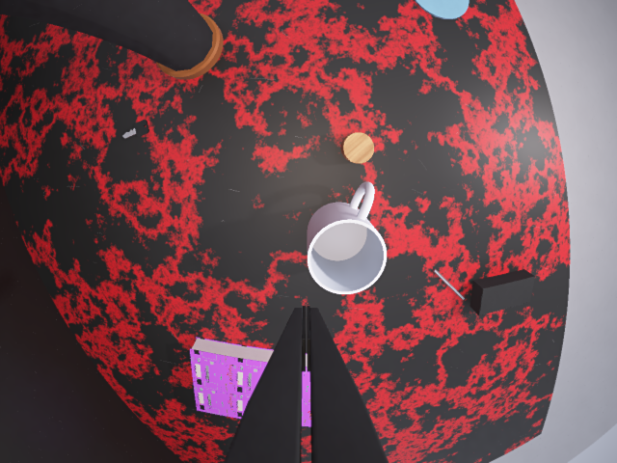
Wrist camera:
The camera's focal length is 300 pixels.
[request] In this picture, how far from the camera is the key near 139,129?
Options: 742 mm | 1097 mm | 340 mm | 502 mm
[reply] 340 mm
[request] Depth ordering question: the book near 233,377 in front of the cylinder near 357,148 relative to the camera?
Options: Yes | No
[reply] No
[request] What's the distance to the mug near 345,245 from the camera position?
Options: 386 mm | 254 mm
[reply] 386 mm
